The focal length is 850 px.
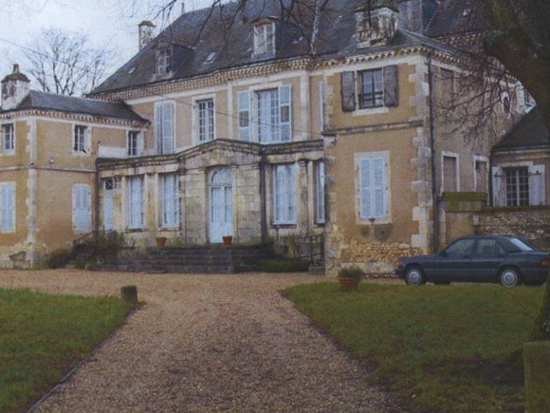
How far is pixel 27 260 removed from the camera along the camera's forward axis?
32.4 meters

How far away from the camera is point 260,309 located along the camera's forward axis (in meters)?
15.2

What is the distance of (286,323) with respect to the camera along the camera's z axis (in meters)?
13.0

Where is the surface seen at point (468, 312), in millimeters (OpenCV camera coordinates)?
(2926, 1601, 12840)

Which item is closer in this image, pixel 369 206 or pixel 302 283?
pixel 302 283

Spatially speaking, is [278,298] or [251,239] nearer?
[278,298]

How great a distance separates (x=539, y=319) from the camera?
7426 mm

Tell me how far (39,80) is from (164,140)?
17.2 m

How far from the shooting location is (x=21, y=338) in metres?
10.7

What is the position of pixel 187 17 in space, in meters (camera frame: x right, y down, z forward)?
(-3.81, -8.20, 36.71)

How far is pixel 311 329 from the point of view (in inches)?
479

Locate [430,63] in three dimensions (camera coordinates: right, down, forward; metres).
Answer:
(4.39, -4.03, 23.76)

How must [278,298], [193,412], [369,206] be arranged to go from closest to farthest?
[193,412], [278,298], [369,206]

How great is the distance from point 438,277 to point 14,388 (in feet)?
43.8

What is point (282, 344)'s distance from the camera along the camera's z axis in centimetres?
1086

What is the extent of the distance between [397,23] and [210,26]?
12466 millimetres

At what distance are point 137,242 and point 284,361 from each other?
24020 millimetres

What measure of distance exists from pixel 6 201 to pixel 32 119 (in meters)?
3.50

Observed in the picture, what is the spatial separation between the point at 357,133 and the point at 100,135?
13.4 m

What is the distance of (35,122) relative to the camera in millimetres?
32128

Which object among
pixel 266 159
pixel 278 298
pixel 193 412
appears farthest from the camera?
pixel 266 159

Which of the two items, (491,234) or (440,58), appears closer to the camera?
(491,234)

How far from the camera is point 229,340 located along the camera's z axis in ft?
37.2
